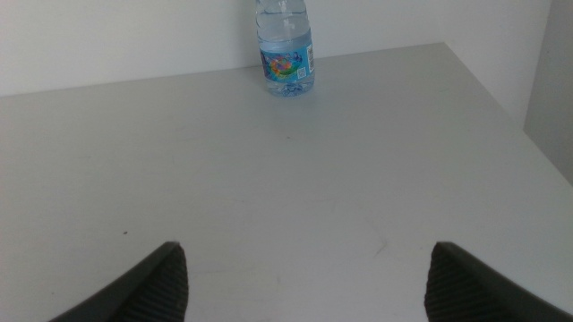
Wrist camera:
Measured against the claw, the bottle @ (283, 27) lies left.
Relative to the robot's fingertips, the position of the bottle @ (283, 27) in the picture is higher.
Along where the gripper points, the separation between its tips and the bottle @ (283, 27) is 0.396 m.
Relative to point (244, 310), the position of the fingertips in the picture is higher.
